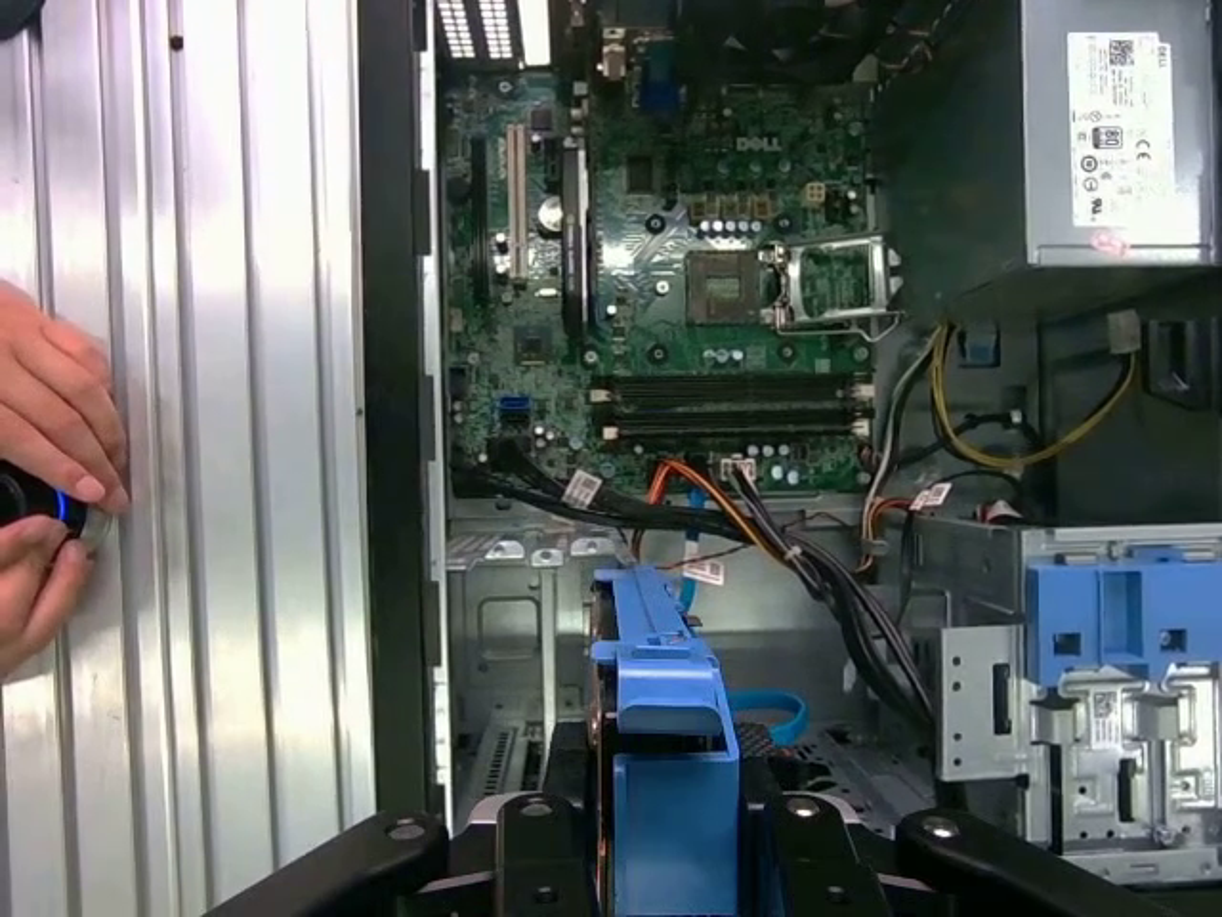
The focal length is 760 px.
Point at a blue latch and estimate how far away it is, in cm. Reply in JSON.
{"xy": [1117, 612], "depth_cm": 29.2}
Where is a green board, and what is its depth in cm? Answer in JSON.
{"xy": [707, 249], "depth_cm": 43.5}
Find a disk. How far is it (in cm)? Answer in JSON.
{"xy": [671, 707], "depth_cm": 12.8}
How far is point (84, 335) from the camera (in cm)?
44.0
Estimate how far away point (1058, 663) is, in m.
0.287
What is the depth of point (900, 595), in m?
0.378
